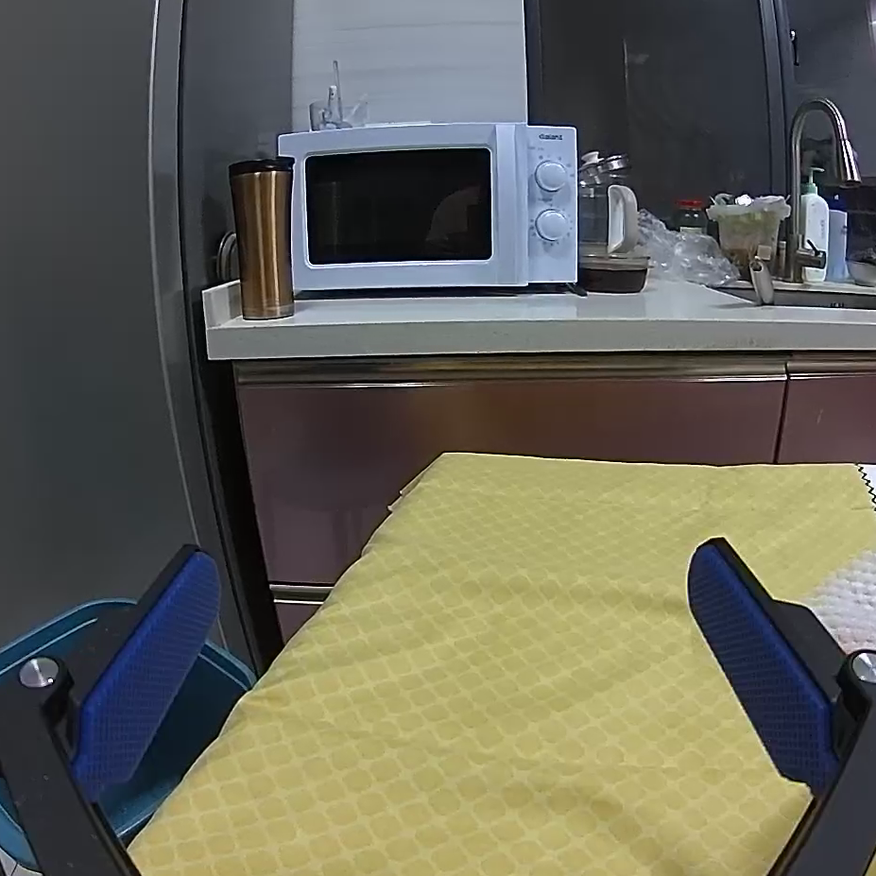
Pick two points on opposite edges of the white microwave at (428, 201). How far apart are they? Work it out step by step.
Real size ≈ 24.2 cm
Opposite edges: (426, 124), (431, 289)
Size in the image = √((431 - 426)² + (289 - 124)²) = 165 px
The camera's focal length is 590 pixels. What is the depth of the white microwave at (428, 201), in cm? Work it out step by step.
Distance = focal length · real size / size in the image = 590 · 24.2 / 165 = 86.5 cm
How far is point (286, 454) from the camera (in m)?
0.703
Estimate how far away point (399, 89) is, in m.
1.093
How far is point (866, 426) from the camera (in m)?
0.712
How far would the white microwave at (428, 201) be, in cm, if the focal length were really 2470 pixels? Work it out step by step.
Distance = focal length · real size / size in the image = 2470 · 24.2 / 165 = 362.3 cm
